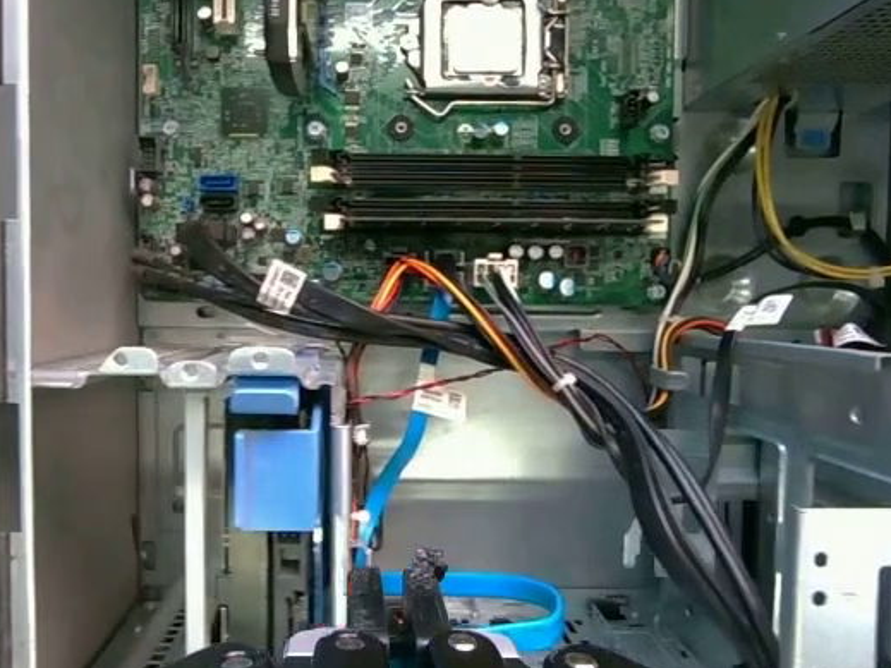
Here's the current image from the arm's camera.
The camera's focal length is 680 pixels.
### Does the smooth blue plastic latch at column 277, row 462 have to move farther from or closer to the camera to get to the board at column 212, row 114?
Farther

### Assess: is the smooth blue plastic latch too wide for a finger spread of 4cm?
No

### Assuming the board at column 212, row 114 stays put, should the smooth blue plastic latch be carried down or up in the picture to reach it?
Up

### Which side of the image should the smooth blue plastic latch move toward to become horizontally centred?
Right

